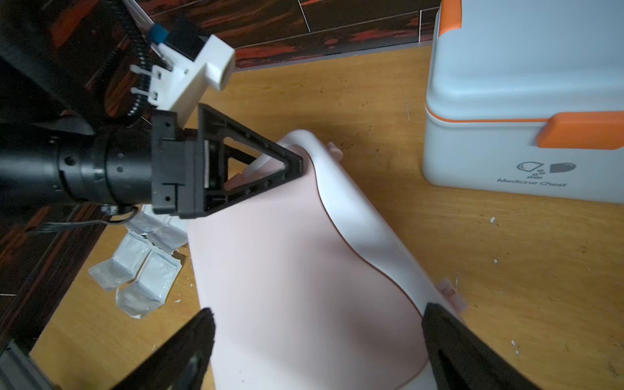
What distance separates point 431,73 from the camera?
0.20 metres

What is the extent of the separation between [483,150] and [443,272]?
0.436ft

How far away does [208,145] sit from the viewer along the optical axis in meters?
0.14

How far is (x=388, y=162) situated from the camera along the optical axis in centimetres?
33.5

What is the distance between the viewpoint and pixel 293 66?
52.8cm

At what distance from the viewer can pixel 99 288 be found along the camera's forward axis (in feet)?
1.43

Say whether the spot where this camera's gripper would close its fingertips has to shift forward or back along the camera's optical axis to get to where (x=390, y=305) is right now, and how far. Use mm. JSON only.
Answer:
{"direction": "forward", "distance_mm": 43}

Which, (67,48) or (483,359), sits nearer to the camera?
(483,359)

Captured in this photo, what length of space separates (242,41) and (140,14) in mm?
279

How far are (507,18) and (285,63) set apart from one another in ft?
1.56

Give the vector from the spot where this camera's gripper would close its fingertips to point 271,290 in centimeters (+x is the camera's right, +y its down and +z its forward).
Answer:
(-3.4, 1.8, 7.2)

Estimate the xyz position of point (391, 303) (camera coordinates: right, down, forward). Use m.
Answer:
(0.048, 0.065, 0.138)

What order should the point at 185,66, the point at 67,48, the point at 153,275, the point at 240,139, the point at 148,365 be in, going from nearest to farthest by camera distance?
the point at 148,365 → the point at 240,139 → the point at 185,66 → the point at 153,275 → the point at 67,48

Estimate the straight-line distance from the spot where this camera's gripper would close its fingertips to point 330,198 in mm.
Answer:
90

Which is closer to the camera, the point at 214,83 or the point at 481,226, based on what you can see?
the point at 214,83

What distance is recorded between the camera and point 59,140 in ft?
0.47

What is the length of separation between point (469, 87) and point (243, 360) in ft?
0.83

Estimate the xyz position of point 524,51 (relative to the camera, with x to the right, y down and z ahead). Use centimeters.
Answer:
(15.6, -9.9, 16.3)

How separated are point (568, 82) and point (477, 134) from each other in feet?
0.19

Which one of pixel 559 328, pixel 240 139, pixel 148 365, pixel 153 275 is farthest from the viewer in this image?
pixel 153 275

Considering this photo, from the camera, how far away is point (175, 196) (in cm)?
14.3

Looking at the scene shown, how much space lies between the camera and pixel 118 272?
42.6 cm

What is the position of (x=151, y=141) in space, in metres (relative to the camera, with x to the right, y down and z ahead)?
(-0.109, -0.032, 0.144)

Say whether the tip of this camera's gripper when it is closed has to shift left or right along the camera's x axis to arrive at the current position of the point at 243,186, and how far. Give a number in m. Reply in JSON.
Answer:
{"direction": "left", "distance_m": 0.052}

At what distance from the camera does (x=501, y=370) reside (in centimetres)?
6.4

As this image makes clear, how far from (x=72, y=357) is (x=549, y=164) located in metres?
0.74

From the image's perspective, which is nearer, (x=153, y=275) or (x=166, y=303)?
(x=166, y=303)
